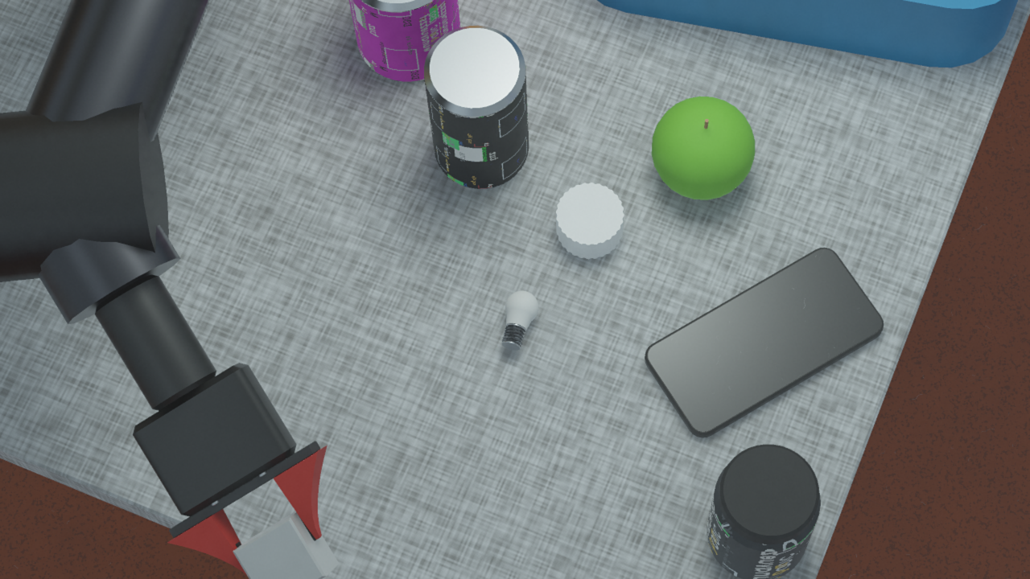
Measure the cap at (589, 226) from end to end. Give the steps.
Real size ≈ 5.1 cm
Edges: (589, 183), (589, 258)
Size in the image = 258 - 183 = 75 px
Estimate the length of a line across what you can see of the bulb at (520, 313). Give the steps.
Real size ≈ 4.0 cm
Edges: (517, 350), (523, 291)
Size in the image = sqrt((523 - 517)^2 + (350 - 291)^2) = 59 px
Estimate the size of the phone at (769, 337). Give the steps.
Real size ≈ 15.2 cm
Edges: (668, 397), (859, 285)
Size in the image = sqrt((859 - 668)^2 + (397 - 285)^2) = 221 px
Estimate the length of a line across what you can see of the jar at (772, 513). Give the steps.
Real size ≈ 6.4 cm
Edges: (712, 501), (815, 523)
Size in the image = sqrt((815 - 712)^2 + (523 - 501)^2) = 105 px
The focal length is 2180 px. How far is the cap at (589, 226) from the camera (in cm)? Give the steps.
Distance = focal length * real size / size in the image = 2180 * 5.1 / 75 = 148.2 cm
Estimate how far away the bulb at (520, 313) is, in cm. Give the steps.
Distance = focal length * real size / size in the image = 2180 * 4.0 / 59 = 147.8 cm
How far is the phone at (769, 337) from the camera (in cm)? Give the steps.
Distance = focal length * real size / size in the image = 2180 * 15.2 / 221 = 149.9 cm
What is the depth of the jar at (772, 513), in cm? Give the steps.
Distance = focal length * real size / size in the image = 2180 * 6.4 / 105 = 132.9 cm
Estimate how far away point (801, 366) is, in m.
1.444
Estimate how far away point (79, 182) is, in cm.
125.4
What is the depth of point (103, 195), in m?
1.255
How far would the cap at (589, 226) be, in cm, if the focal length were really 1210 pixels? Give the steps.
Distance = focal length * real size / size in the image = 1210 * 5.1 / 75 = 82.3 cm
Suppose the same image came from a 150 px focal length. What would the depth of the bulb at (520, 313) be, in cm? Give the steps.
Distance = focal length * real size / size in the image = 150 * 4.0 / 59 = 10.2 cm
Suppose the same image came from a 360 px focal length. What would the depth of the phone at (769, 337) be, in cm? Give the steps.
Distance = focal length * real size / size in the image = 360 * 15.2 / 221 = 24.8 cm
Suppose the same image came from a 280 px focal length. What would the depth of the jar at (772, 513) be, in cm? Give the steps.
Distance = focal length * real size / size in the image = 280 * 6.4 / 105 = 17.1 cm
